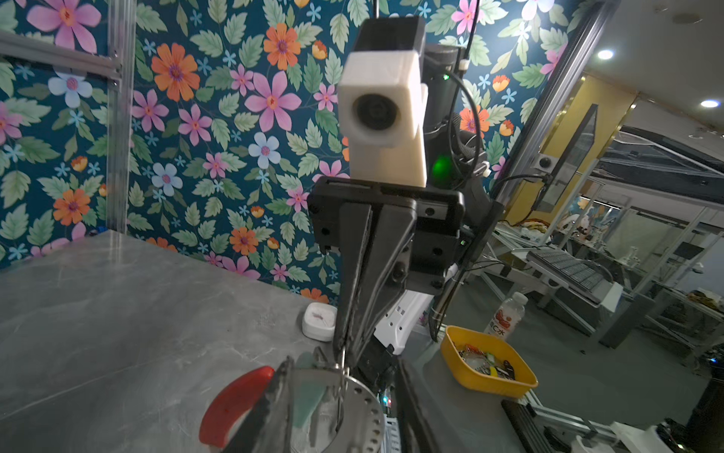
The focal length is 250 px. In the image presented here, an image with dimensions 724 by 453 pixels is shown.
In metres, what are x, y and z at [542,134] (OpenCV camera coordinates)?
(0.489, -0.223, 0.633)

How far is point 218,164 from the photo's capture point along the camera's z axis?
2.332 feet

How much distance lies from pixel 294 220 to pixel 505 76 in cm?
64.9

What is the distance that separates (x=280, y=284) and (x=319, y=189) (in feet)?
2.339

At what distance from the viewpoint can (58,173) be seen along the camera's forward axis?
57.6cm

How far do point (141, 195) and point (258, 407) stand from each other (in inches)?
35.61

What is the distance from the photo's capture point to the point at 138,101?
66.4 centimetres

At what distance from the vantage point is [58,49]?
484 millimetres

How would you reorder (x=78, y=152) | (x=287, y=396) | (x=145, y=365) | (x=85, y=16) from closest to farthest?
(x=287, y=396), (x=145, y=365), (x=85, y=16), (x=78, y=152)

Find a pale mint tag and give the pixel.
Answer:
(310,393)

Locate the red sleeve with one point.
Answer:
(234, 404)

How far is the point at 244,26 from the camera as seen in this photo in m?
0.600

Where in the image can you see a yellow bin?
(485,365)

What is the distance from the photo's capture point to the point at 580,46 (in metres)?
0.573

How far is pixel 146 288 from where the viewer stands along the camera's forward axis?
1.926ft

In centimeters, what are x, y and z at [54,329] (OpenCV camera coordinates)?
(-51.6, 16.5, 44.4)

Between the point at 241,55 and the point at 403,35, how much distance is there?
0.673 metres

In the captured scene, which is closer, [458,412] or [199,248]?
[458,412]

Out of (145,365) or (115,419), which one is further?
(145,365)

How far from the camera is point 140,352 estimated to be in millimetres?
464
